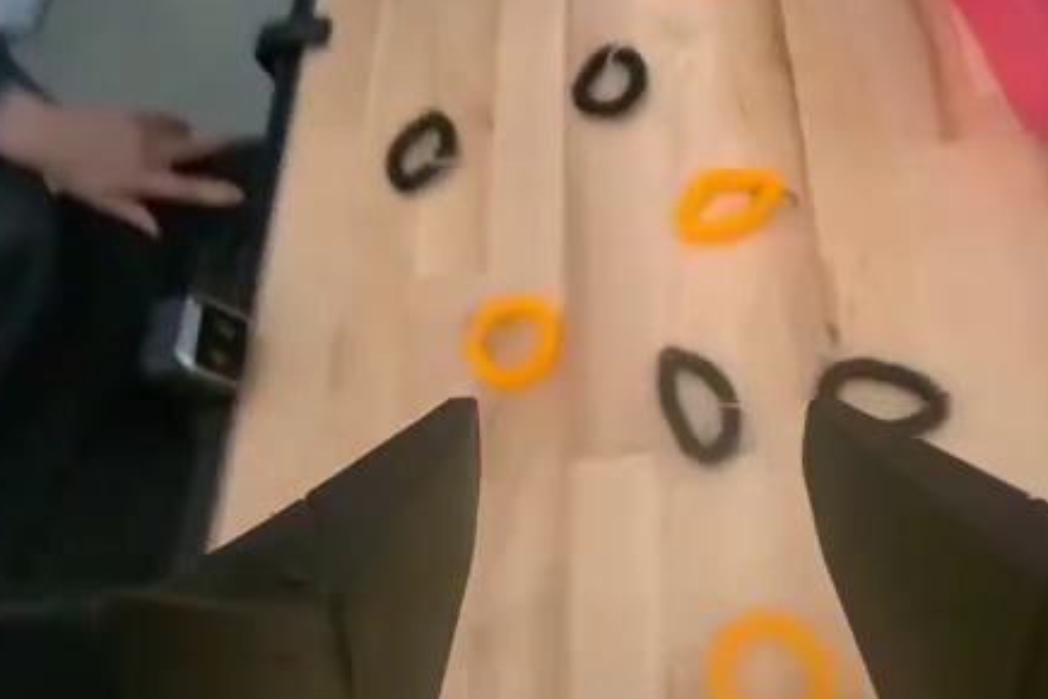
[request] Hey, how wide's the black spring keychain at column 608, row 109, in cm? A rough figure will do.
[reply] About 5 centimetres.
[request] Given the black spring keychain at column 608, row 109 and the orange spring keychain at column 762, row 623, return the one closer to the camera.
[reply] The orange spring keychain.
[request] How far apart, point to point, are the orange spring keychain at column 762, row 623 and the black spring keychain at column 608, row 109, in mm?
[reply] About 296 millimetres.
